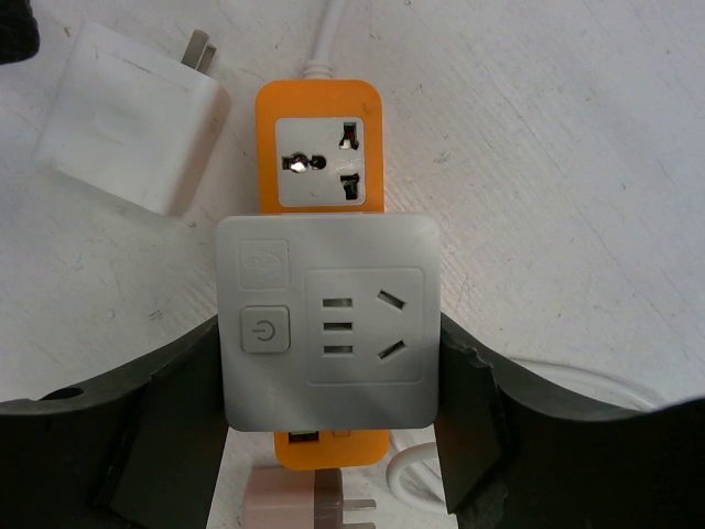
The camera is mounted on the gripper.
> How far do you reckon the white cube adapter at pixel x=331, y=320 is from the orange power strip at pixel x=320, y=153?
7.9 cm
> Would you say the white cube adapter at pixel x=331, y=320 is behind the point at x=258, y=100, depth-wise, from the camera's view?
no
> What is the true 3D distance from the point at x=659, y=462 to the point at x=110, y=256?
20.8 cm
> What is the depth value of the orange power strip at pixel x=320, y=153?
16.6 cm
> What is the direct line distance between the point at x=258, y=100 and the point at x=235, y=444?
15.9 cm
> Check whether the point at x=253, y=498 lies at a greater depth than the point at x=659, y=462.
yes
